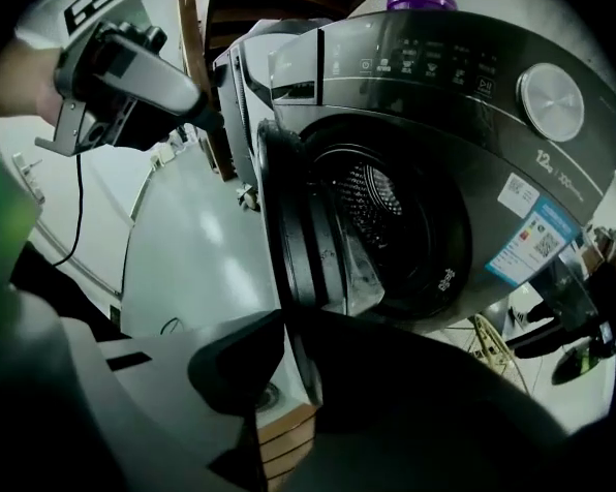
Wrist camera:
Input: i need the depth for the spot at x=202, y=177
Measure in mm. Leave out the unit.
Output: 1698
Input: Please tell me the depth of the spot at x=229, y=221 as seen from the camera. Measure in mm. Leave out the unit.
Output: 1087
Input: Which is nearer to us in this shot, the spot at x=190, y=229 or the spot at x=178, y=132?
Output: spot at x=190, y=229
